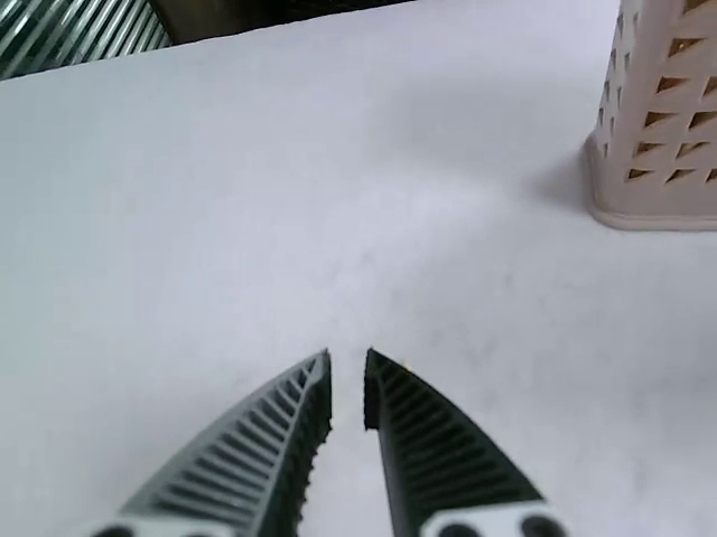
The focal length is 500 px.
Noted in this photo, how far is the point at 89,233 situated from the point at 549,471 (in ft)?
1.086

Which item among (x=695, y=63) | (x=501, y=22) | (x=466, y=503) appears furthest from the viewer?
(x=501, y=22)

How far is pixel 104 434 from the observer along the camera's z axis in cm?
26.8

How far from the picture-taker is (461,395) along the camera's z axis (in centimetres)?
23.9

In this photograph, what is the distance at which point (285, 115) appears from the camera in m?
0.391

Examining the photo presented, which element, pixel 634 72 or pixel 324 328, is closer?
pixel 634 72

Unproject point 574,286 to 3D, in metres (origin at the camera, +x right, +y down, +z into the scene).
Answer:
(0.109, 0.008, 0.258)

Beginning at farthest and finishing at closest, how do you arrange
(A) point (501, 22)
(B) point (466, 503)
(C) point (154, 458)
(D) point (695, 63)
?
(A) point (501, 22) → (C) point (154, 458) → (D) point (695, 63) → (B) point (466, 503)

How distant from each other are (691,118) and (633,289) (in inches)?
3.26

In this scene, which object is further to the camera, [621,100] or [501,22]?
[501,22]

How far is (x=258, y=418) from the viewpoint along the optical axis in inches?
4.09

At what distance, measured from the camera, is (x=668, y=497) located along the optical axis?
0.198 meters

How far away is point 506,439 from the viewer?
0.733ft

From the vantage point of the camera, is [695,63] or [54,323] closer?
[695,63]

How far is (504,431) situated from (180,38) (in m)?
1.250

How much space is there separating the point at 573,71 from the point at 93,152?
14.74 inches

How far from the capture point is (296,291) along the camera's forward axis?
0.964ft

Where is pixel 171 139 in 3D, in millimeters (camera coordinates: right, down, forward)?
(-149, -105, 405)

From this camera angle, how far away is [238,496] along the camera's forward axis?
0.084 meters

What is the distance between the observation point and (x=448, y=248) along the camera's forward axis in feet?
0.943

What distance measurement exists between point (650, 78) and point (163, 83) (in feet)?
1.301

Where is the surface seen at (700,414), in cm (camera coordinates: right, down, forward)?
(14.4, 6.1, 21.3)

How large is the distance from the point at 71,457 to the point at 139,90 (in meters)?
0.328
